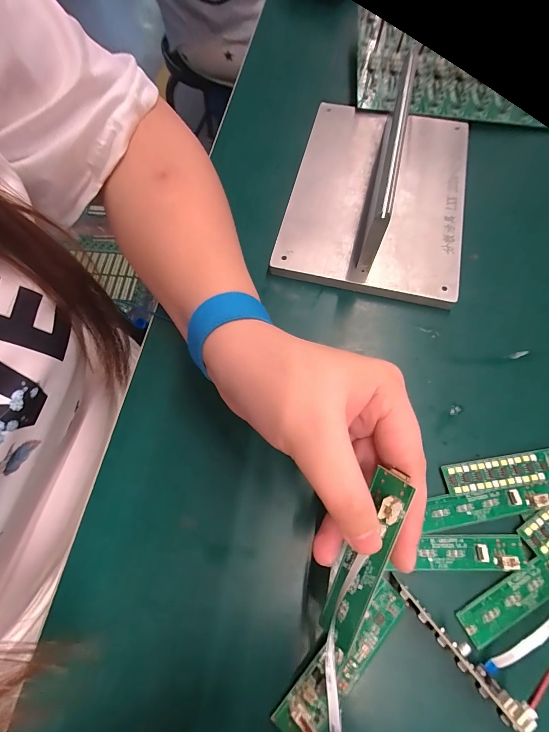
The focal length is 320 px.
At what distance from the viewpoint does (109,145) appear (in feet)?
0.686

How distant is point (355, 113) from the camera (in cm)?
30.2

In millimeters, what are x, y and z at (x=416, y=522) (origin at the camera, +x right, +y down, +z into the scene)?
(56, 62, 128)

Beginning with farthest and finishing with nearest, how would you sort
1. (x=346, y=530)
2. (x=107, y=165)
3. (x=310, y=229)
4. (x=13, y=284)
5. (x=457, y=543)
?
(x=310, y=229) > (x=107, y=165) > (x=457, y=543) > (x=13, y=284) > (x=346, y=530)

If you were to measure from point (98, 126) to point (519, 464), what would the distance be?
1.078 ft

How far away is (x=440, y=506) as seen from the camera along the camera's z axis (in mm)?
190

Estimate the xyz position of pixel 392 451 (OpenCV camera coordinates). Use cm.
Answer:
(4.9, 3.6, 13.5)

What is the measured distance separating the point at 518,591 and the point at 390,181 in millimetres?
240

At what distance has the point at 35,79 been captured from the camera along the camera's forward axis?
171 mm

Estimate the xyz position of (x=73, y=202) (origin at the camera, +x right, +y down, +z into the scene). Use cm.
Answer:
(-13.4, -10.9, 21.5)

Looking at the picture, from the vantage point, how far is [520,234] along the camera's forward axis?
0.266m

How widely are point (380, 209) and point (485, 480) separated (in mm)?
172

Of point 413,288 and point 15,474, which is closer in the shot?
point 15,474

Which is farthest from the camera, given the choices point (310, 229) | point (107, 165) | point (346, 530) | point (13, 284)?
point (310, 229)

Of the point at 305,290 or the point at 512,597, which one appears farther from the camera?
the point at 305,290

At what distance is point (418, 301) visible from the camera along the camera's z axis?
9.36 inches

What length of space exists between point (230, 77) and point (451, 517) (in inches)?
40.39

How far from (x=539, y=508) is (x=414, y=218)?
8.50 inches

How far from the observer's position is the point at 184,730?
162mm

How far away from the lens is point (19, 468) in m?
0.159

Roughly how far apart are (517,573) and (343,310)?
0.189 metres

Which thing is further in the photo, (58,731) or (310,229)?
(310,229)

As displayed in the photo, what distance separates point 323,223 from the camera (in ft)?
0.848
